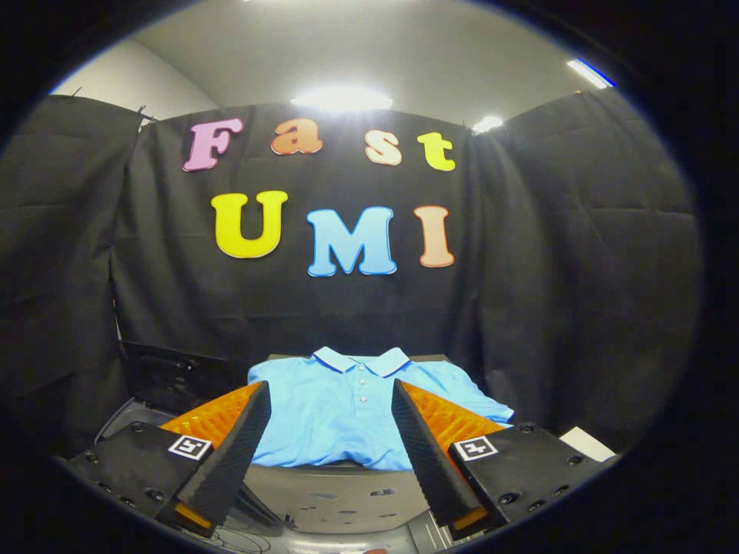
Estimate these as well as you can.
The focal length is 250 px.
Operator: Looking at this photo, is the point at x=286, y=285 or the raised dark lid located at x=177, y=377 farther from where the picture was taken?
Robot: The farther one is the point at x=286, y=285.
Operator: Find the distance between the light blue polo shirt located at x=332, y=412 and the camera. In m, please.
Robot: Estimated at 0.279 m.
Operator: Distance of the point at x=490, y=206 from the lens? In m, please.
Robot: The depth is 1.040 m.
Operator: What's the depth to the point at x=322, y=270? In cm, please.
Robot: 99.0 cm from the camera.
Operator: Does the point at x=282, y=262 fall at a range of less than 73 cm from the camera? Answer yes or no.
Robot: no
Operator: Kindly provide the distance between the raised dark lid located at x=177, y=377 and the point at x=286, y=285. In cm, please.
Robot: Best guess: 61.3 cm.
